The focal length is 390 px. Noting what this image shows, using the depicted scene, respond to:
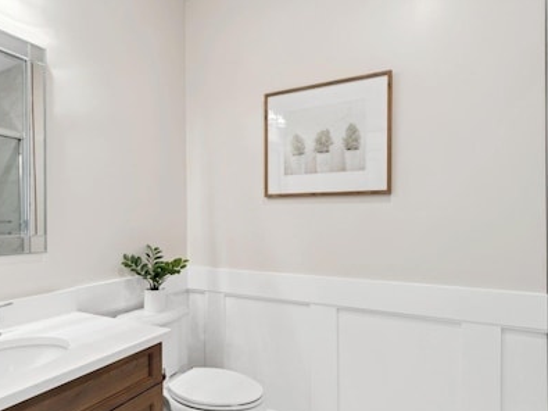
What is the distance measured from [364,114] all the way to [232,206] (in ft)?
2.82

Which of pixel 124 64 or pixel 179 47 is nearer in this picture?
pixel 124 64

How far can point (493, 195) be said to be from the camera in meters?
1.75

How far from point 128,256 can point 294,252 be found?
2.86 ft

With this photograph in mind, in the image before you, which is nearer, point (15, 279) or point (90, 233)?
point (15, 279)

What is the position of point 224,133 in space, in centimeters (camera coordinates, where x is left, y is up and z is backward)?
(31, 42, -232)

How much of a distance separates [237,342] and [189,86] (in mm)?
1583

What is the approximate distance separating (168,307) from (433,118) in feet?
5.02

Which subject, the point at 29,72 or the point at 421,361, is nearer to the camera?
the point at 29,72

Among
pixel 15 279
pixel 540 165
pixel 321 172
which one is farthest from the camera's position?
pixel 321 172

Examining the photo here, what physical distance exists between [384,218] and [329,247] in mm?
304

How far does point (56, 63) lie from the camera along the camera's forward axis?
1576 mm

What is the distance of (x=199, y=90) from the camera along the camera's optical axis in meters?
2.40

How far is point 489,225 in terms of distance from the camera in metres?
1.76

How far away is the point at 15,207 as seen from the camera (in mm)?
1403

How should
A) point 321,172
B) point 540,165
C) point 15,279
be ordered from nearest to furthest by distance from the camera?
point 15,279 → point 540,165 → point 321,172

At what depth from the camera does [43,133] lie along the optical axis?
1500 millimetres

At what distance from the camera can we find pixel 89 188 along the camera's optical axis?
1.72m

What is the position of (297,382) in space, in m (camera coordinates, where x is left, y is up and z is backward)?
(-0.12, -0.95, -2.07)

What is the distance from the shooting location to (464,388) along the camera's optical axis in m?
1.75

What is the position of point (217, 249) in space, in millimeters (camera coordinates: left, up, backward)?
(353, -265, -2314)

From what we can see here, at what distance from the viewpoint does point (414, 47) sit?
74.8 inches

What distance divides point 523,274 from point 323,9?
1528mm
